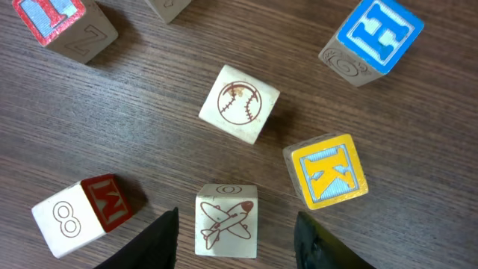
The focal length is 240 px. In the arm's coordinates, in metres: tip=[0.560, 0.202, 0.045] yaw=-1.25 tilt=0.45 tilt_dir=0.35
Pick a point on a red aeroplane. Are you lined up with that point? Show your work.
Red aeroplane: at (225, 219)
Where the gripper would land: (237, 208)
Gap right in the picture ≈ -0.006 m
Gap up in the picture ≈ -0.004 m
Picture right, in the arm's axes = (cos(yaw), sin(yaw)) = (cos(-1.25), sin(-1.25)) = (0.315, -0.949)
Picture up, in the arm's axes = (-sin(yaw), cos(yaw)) = (0.949, 0.315)
Move = gap right × picture right + gap up × picture up = -0.006 × (0.315, -0.949) + (-0.004) × (0.949, 0.315) = (-0.006, 0.004) m
Goal = tip + move = (0.560, 0.202) + (-0.006, 0.004) = (0.554, 0.206) m
Distance to move = √((-0.006)² + 0.004²) = 0.007 m
Lined up (within 0.02 m)? 0.007 < 0.02, so yes
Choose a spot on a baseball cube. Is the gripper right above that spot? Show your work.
Baseball cube: at (239, 103)
Where the gripper would land: (237, 208)
Gap right in the picture ≈ 0.001 m
Gap up in the picture ≈ 0.050 m
Picture right, in the arm's axes = (cos(yaw), sin(yaw)) = (cos(-1.25), sin(-1.25)) = (0.315, -0.949)
Picture up, in the arm's axes = (-sin(yaw), cos(yaw)) = (0.949, 0.315)
Move = gap right × picture right + gap up × picture up = 0.001 × (0.315, -0.949) + 0.050 × (0.949, 0.315) = (0.048, 0.015) m
Goal = tip + move = (0.560, 0.202) + (0.048, 0.015) = (0.608, 0.217) m
Distance to move = √(0.048² + 0.015²) = 0.050 m
Lined up (within 0.02 m)? 0.050 ≥ 0.02, so no
